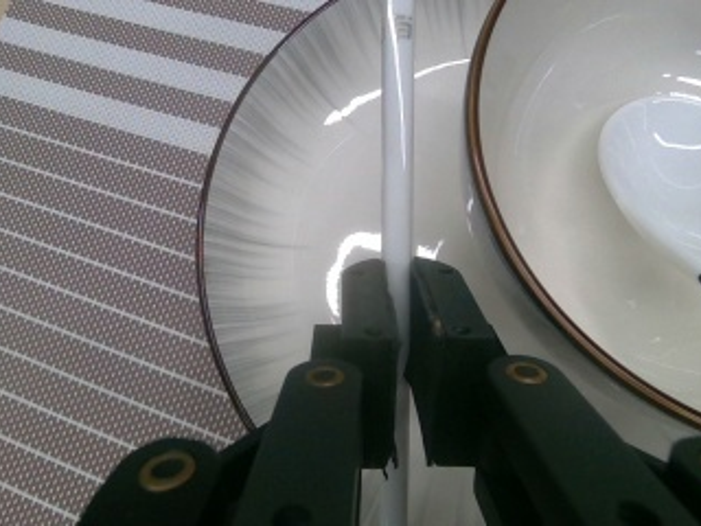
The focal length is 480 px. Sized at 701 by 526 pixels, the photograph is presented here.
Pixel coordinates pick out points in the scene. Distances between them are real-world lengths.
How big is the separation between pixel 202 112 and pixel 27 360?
0.107 meters

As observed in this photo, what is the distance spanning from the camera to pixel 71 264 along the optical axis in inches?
6.71

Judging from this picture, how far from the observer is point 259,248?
0.475 ft

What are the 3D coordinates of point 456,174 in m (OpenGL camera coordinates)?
(0.035, 0.029, -0.156)

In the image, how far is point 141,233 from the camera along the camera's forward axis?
170 millimetres

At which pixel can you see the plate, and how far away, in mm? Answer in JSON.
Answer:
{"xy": [294, 198], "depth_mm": 153}

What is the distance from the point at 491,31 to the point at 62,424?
171 mm

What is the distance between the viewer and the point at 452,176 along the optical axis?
15.6cm

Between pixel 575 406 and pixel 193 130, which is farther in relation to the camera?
pixel 193 130

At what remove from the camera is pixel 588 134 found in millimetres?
137

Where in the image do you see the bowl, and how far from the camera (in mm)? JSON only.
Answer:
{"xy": [590, 141], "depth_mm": 137}

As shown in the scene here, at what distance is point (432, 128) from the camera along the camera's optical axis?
0.526ft

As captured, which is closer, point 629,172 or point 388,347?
point 388,347

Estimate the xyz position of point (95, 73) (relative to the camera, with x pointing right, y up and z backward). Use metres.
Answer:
(-0.102, 0.076, -0.189)

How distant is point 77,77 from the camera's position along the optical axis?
0.189 metres

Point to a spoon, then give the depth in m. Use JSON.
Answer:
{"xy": [697, 187], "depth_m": 0.122}

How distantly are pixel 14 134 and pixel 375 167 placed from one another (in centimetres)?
14.5

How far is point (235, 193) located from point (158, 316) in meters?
0.054

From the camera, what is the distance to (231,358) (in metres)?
0.124
